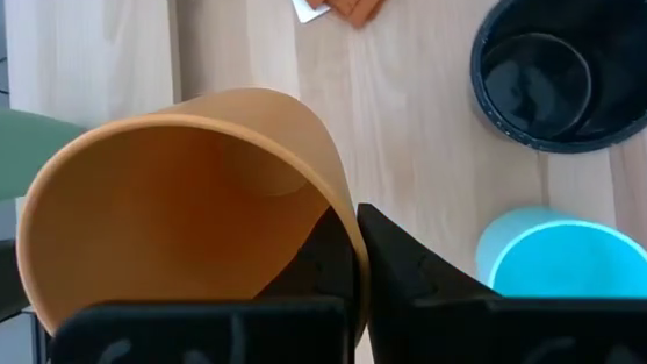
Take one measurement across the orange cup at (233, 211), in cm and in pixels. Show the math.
Actual size ≈ 7.1 cm
Opposite edges: (23, 211), (353, 211)
Size in pixels = 353 - 23 = 330 px
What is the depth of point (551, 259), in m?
0.271
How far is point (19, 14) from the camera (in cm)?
37.4
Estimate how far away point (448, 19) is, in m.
0.305
